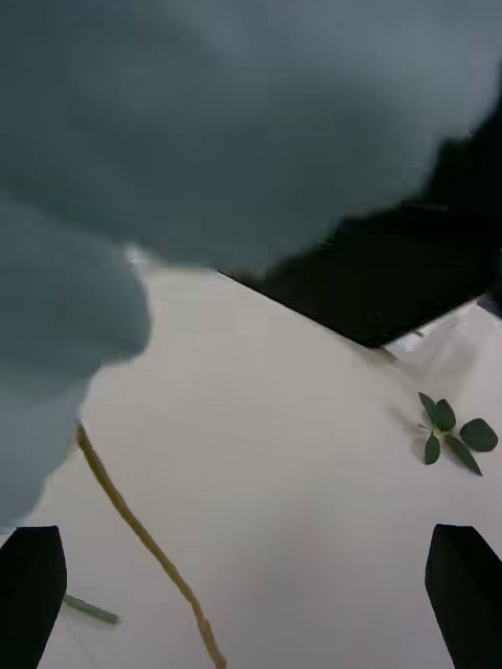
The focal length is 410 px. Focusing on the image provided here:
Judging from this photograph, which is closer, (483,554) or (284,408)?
(483,554)

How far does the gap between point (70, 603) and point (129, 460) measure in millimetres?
117

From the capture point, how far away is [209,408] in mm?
442

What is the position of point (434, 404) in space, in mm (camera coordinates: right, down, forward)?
(241, 90, 530)

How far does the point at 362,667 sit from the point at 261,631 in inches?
3.24

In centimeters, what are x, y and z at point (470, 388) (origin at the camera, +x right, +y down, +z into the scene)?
(34.0, 8.3, 62.6)

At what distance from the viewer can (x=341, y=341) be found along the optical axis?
0.607 m

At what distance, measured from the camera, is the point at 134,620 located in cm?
28.5

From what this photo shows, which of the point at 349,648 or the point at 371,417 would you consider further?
the point at 371,417

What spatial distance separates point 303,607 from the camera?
32.6 cm

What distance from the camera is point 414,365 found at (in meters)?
0.622

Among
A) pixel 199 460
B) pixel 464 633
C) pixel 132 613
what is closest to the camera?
pixel 464 633

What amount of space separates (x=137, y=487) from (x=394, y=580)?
24.6 cm

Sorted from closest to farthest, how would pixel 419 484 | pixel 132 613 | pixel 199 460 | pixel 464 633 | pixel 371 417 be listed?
pixel 464 633 → pixel 132 613 → pixel 199 460 → pixel 419 484 → pixel 371 417

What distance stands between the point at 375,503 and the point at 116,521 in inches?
10.05

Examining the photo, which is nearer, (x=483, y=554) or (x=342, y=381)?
(x=483, y=554)

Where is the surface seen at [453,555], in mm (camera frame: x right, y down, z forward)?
(45, 49, 90)

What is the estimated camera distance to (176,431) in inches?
16.08

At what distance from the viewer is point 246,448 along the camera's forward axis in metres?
0.419

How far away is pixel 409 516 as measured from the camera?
1.379 ft

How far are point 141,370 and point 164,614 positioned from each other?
0.232m

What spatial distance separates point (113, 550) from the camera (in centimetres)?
31.3

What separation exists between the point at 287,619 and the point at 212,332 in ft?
1.049
